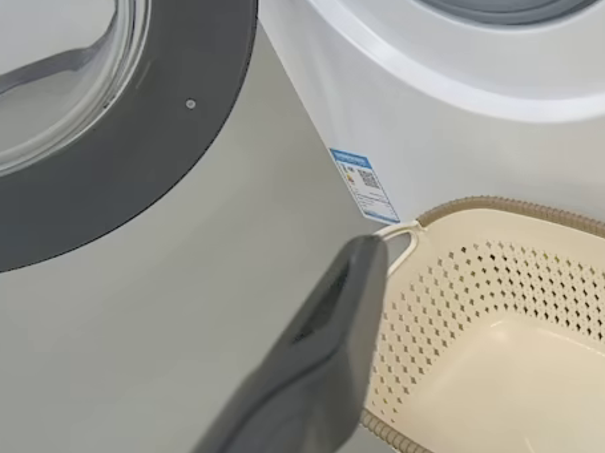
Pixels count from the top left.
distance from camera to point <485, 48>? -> 49.6 cm
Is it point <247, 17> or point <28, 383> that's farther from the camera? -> Point <28, 383>
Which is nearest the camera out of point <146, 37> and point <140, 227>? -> Point <146, 37>
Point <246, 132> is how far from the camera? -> 117.7 cm
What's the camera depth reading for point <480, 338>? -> 63.3 cm
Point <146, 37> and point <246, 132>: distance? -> 62.6 cm
